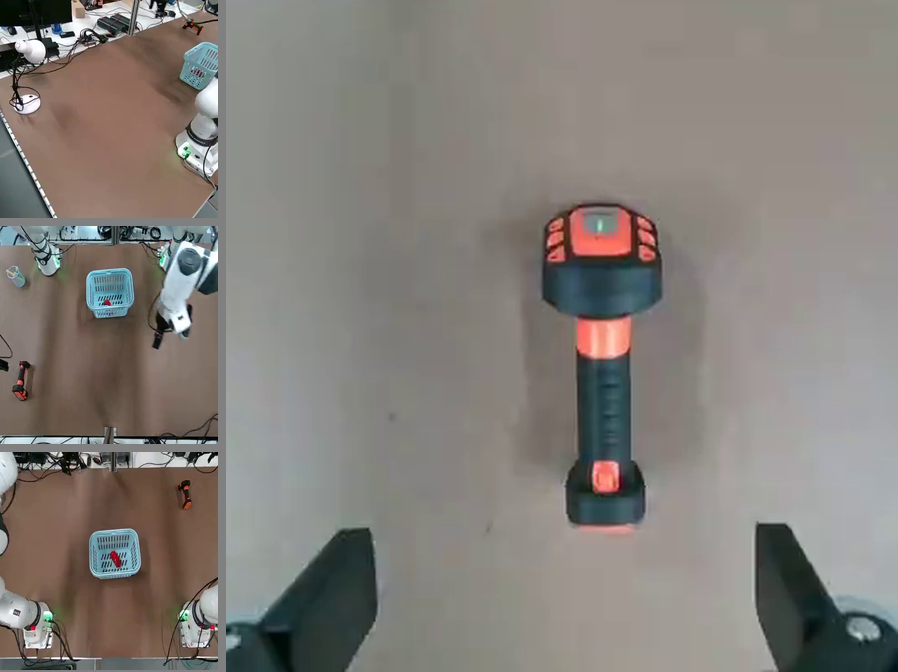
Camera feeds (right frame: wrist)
you're the gripper. is the scanner at (601, 358) less than 30 cm from your fingertips? -> yep
